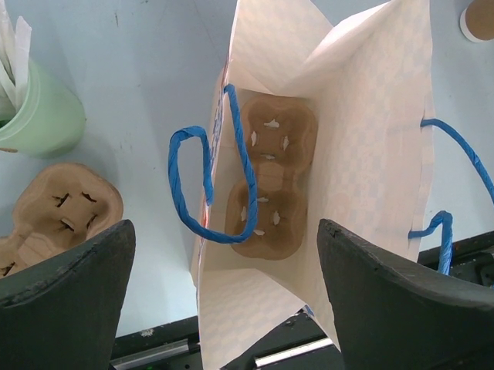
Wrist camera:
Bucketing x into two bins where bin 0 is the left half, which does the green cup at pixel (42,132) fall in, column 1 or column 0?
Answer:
Column 0
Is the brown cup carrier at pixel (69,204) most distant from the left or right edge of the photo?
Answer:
Right
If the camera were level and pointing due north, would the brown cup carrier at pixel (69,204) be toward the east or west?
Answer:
West
